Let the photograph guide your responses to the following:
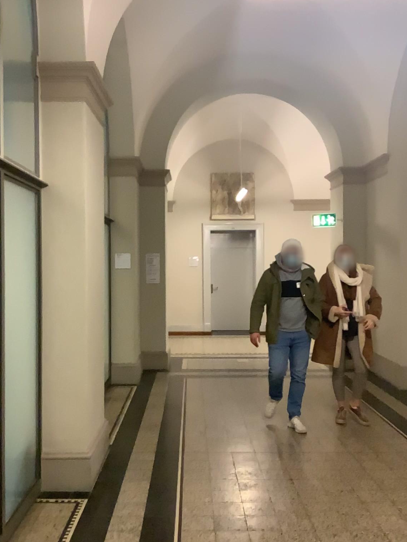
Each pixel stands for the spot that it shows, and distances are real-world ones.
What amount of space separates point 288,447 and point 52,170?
299 cm

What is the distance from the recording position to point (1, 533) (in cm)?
331

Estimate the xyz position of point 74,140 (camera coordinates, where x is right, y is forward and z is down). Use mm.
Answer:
(-929, 4043, -937)

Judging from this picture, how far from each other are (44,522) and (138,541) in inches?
25.3

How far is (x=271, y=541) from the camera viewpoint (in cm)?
328

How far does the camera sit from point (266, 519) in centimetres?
355

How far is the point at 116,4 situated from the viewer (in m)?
4.71

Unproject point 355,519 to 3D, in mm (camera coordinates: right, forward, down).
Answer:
(932, 3560, 1534)

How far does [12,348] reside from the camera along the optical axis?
11.9ft

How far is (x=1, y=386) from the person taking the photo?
3.13 meters

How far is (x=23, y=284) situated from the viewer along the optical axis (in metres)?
3.87

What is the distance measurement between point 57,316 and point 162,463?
145 cm

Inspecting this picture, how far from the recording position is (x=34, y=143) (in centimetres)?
399

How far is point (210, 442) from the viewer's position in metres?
5.02

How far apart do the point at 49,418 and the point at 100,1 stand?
3274 millimetres

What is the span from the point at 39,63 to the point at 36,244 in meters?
1.31

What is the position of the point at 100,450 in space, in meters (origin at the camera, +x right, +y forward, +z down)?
(-0.80, 4.46, 1.40)
